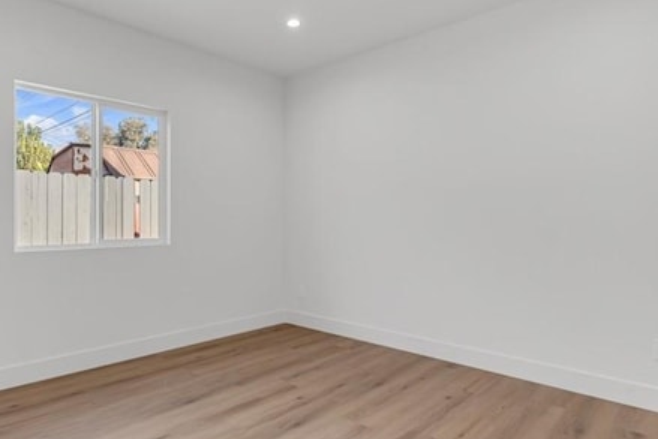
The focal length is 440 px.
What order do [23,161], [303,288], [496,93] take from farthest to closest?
[303,288] → [496,93] → [23,161]

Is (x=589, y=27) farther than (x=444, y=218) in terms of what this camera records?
No

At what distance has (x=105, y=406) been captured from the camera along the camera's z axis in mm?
2631

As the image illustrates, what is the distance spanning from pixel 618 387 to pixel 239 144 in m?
3.62

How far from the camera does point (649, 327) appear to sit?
9.67ft

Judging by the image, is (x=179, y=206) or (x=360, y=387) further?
(x=179, y=206)

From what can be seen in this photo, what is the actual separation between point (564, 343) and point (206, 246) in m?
3.00

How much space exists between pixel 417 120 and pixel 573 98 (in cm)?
118

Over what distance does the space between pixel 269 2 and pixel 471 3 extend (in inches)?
59.3

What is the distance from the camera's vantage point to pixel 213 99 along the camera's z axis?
4223 mm

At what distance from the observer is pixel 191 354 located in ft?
12.2

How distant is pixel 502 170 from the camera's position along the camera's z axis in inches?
139

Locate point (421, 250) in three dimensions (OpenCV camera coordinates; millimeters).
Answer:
(786, 274, 3935)

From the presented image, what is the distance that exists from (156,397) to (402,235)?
2.40 metres

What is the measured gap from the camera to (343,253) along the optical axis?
4.46 metres

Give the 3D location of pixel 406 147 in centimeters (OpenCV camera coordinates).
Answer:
(67, -64, 403)

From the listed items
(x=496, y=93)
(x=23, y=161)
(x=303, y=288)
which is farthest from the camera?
(x=303, y=288)

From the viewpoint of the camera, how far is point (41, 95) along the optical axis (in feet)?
10.2

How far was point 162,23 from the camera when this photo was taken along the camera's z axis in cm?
350

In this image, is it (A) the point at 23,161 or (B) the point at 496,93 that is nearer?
(A) the point at 23,161

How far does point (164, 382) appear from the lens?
120 inches

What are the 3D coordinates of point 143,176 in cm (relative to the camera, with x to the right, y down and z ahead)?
(-165, -38, 379)

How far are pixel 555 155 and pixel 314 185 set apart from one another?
7.39ft
